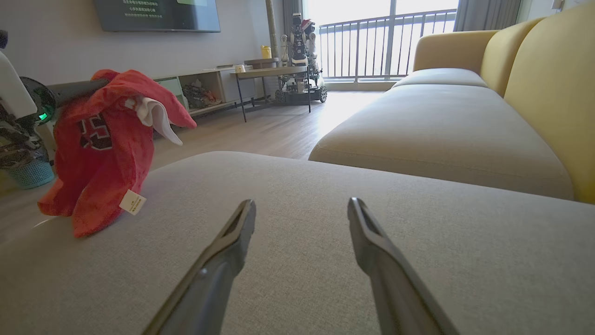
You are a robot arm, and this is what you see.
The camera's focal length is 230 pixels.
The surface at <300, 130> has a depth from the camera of 1.96 m.
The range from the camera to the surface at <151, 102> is 0.28 m.
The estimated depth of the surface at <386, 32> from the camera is 3.25 m.
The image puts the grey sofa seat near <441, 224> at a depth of 0.23 m.
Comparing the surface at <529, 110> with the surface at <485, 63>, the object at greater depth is the surface at <485, 63>.
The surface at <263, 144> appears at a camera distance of 1.71 m.
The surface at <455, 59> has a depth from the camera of 2.11 m.
